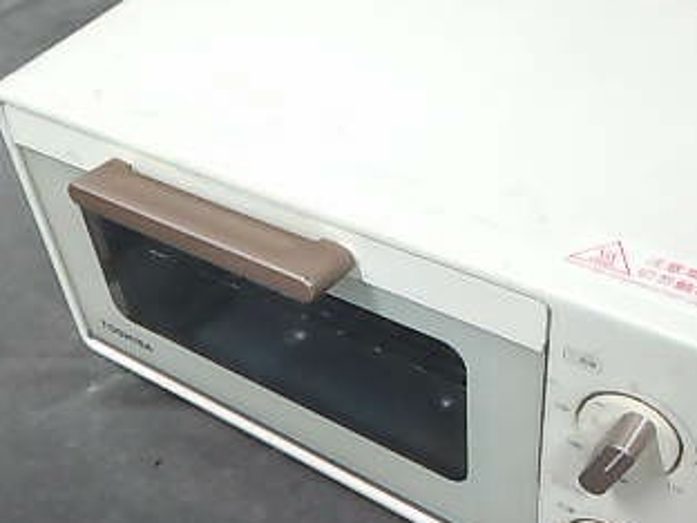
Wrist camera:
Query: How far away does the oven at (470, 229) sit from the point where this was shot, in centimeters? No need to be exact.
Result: About 37 centimeters
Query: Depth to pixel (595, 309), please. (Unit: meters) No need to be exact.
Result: About 0.33 meters
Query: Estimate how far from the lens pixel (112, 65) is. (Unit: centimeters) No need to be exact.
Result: About 48 centimeters
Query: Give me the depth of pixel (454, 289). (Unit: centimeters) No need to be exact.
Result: About 37 centimeters
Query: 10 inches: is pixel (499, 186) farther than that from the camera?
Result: Yep
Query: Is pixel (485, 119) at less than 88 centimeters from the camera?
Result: Yep
